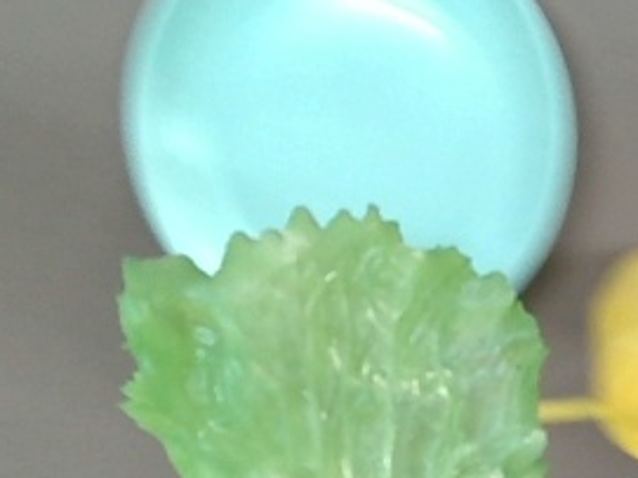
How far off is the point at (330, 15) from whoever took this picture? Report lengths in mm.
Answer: 419 mm
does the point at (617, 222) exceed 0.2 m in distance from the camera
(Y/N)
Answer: Y
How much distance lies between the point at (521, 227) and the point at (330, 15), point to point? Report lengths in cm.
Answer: 12.6 cm
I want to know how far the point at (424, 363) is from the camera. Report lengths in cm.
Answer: 16.3 cm
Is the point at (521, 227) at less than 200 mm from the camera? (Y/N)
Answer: N
